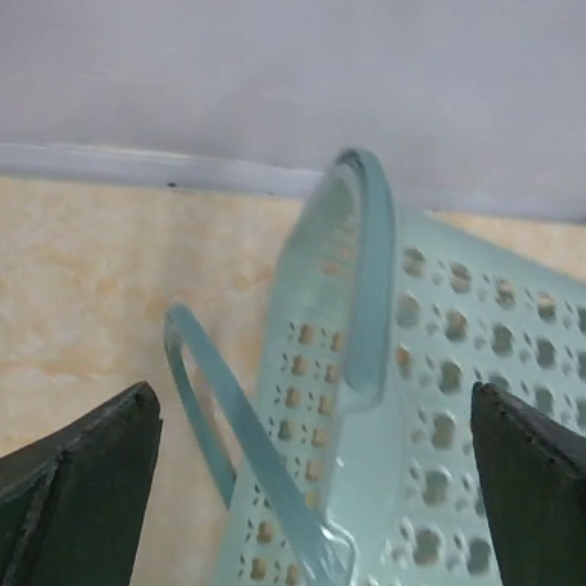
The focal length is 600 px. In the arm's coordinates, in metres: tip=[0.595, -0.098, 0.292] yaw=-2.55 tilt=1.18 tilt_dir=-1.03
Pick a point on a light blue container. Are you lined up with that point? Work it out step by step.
Light blue container: at (357, 573)
Where the gripper would land if lowered vertically: (269, 468)
Error right in the picture ~ 0.024 m
Error up in the picture ~ -0.049 m
Picture right, in the arm's axes = (cos(yaw), sin(yaw)) = (cos(-2.55), sin(-2.55)) = (-0.830, -0.558)
Picture up, in the arm's axes = (-sin(yaw), cos(yaw)) = (0.558, -0.830)
Move = error right * picture right + error up * picture up = 0.024 * (-0.830, -0.558) + (-0.049) * (0.558, -0.830) = (-0.047, 0.027) m
New position = tip + move = (0.595, -0.098) + (-0.047, 0.027) = (0.548, -0.071) m
Length of the move = sqrt((-0.047)**2 + 0.027**2) = 0.054 m
Lined up (within 0.02 m)? 0.054 >= 0.02, so no
